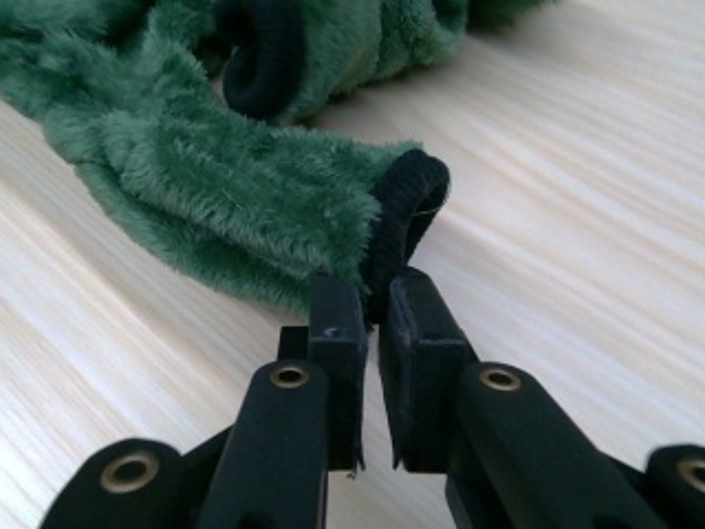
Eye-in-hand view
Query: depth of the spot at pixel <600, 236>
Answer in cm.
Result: 16.9
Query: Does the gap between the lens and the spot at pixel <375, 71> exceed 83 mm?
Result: Yes
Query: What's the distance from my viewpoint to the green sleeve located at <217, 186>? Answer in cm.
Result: 10.1
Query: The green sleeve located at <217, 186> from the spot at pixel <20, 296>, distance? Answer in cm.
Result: 9.0
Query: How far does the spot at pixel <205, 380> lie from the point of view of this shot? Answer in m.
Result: 0.135
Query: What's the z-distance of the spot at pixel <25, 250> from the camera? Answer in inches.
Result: 5.9
